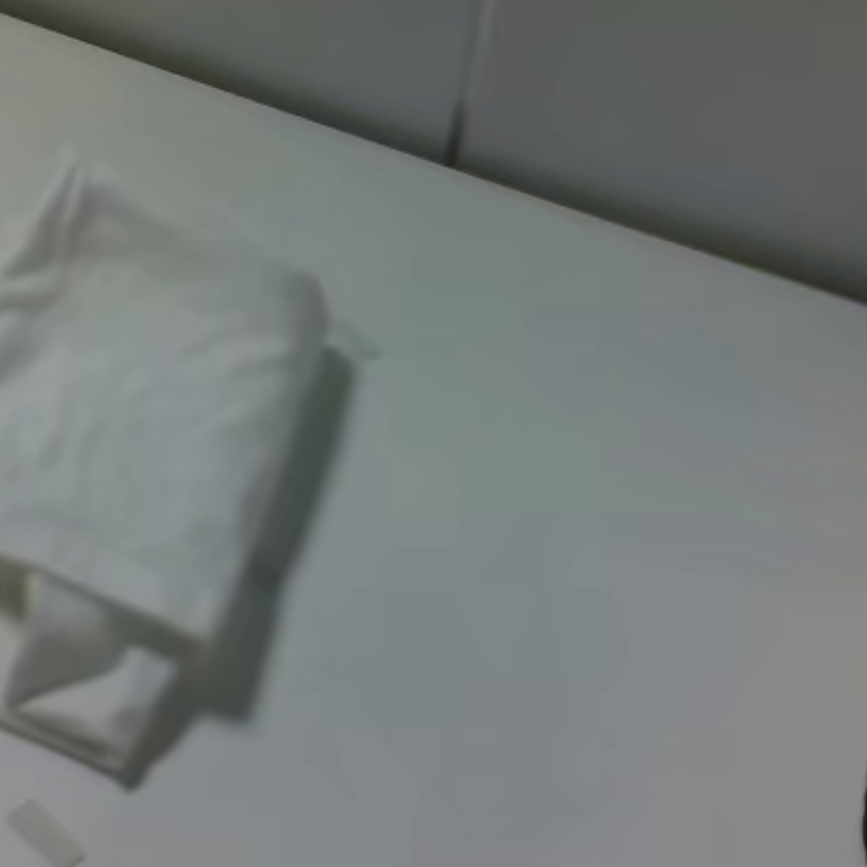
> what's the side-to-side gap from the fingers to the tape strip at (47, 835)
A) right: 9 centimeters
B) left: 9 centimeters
B
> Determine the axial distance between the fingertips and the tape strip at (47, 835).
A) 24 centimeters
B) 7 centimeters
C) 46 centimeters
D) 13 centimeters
A
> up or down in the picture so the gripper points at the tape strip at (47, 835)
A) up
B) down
B
